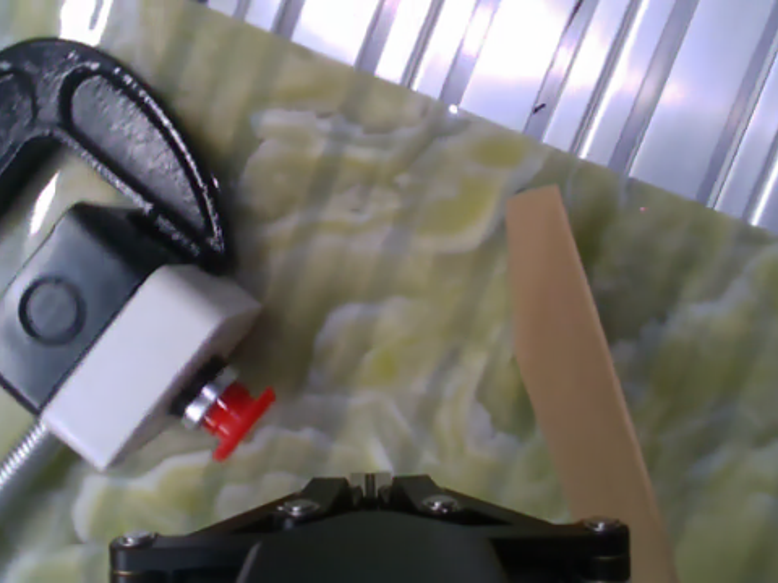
- check: width of the button located at (52, 305) < 4 cm? Answer yes or no.
- Yes
